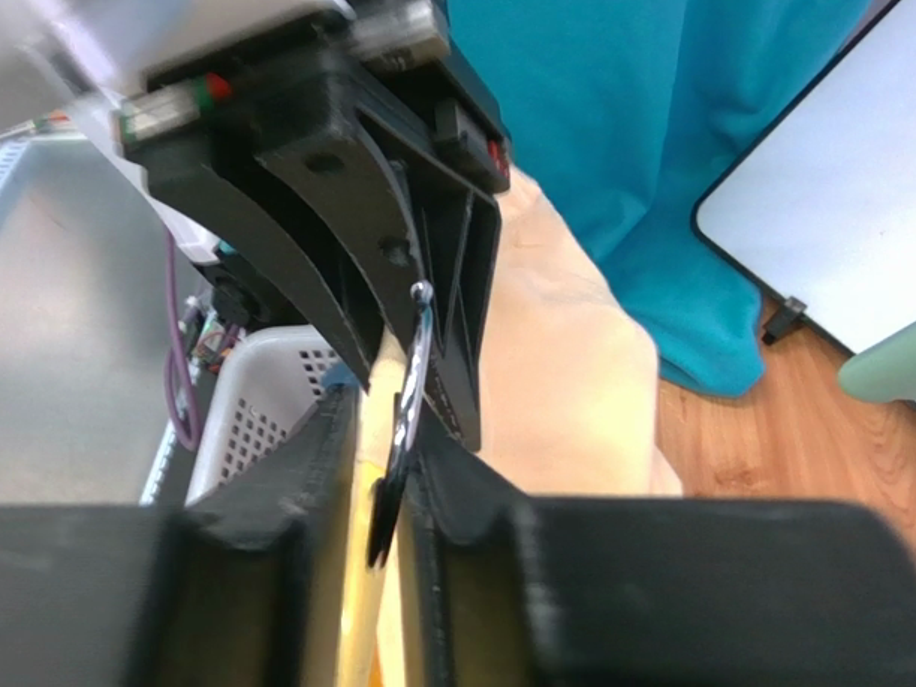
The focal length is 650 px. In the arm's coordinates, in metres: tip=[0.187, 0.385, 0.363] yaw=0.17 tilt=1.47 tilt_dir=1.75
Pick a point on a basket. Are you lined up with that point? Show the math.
Basket: pixel (267, 394)
Going straight down, the gripper lands at: (444, 634)
Error right in the picture ≈ -0.119 m
Error up in the picture ≈ 0.157 m
Picture right, in the arm's axes = (cos(yaw), sin(yaw)) = (cos(0.17), sin(0.17)) = (0.986, 0.169)
Picture up, in the arm's axes = (-sin(yaw), cos(yaw)) = (-0.169, 0.986)
Move = error right * picture right + error up * picture up = -0.119 * (0.986, 0.169) + 0.157 * (-0.169, 0.986) = (-0.144, 0.135) m
Target = tip + move = (0.187, 0.385) + (-0.144, 0.135) = (0.043, 0.520) m
Length of the move = sqrt((-0.144)^2 + 0.135^2) = 0.197 m
Lined up (within 0.02 m)? 0.197 >= 0.02, so no
